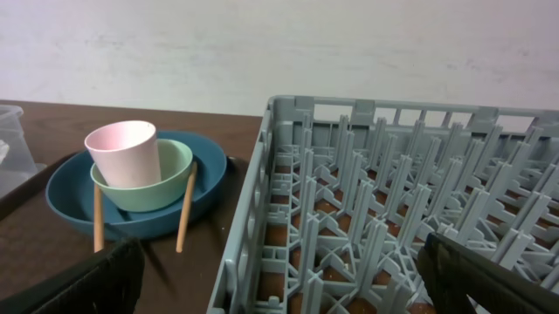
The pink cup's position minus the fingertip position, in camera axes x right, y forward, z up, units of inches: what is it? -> [-6.5, 8.3, 0.9]
